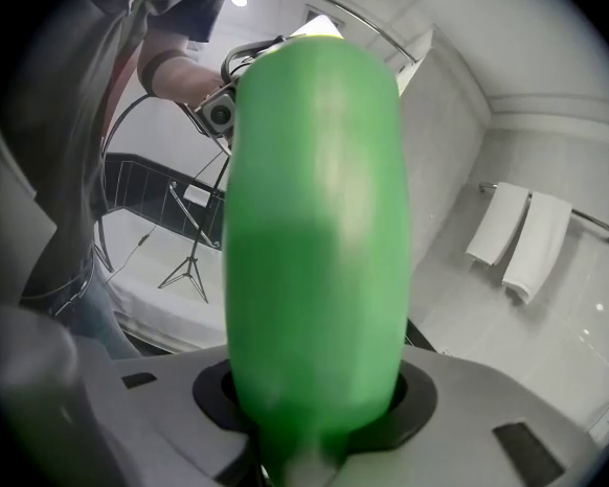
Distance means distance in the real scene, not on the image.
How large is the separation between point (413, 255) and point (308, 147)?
0.84 m

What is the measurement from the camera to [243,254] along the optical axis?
48 mm

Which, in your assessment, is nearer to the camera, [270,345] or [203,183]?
[270,345]

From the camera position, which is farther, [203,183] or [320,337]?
[203,183]

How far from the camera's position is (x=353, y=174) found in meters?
0.04

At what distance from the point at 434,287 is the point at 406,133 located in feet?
2.22

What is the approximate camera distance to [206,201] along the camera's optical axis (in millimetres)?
1154

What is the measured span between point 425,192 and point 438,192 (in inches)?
3.89

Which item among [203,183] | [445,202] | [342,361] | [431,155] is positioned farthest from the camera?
[203,183]

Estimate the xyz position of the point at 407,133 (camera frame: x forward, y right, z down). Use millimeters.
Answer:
(470, 386, -432)

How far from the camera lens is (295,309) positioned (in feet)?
0.14

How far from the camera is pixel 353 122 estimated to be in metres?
0.04

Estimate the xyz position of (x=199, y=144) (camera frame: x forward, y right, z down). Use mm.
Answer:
(974, -793, -744)

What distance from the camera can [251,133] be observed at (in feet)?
0.15

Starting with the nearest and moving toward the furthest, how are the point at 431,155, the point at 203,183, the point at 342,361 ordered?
1. the point at 342,361
2. the point at 431,155
3. the point at 203,183

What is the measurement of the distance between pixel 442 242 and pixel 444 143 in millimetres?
473

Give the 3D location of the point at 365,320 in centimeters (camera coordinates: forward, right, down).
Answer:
(4.2, 1.8, 2.3)

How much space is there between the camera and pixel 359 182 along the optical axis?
45 mm

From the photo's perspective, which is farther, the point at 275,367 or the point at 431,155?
the point at 431,155

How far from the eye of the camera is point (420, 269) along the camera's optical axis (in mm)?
687

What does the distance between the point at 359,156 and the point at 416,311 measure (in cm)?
84.0

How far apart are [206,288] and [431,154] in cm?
151.8

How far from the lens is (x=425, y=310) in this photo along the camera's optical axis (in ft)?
1.87
